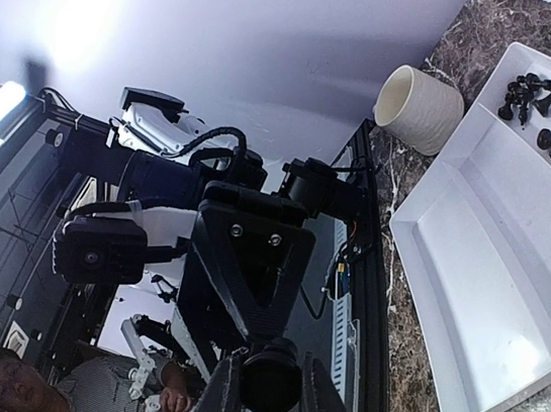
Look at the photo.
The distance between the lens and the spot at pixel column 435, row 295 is 33 centimetres.
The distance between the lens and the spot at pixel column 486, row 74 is 36 centimetres.
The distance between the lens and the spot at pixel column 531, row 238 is 24 centimetres.
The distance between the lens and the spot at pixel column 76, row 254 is 17 centimetres.
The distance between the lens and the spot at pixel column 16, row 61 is 61 centimetres.
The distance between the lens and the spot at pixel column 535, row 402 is 18 centimetres.
